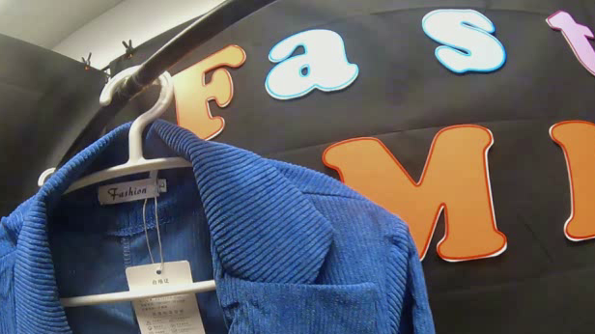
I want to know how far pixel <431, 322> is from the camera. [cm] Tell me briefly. In this image, the depth of pixel <431, 322> is roughly 20.5 cm.
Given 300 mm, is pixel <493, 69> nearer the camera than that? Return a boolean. False
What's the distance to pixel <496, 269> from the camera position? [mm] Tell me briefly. Pixel <496, 269> sits 521 mm from the camera.
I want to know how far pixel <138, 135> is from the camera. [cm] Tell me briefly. Pixel <138, 135> is at a depth of 20.8 cm.
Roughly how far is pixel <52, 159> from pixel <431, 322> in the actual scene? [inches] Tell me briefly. As the crow flies, pixel <52, 159> to pixel <431, 322> is 35.5 in.
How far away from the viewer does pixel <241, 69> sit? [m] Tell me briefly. The estimated depth of pixel <241, 69> from the camera is 0.799 m.
